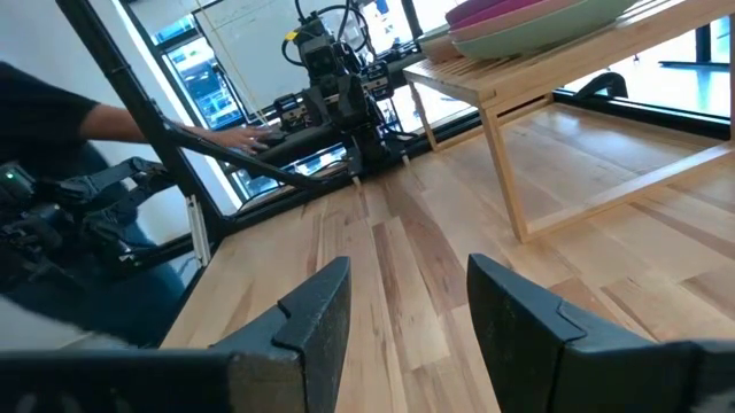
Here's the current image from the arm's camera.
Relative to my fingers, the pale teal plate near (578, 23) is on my right.
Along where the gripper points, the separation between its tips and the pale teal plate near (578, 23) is 0.258 m.
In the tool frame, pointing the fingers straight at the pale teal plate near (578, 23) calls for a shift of 0.165 m right and 0.093 m up.
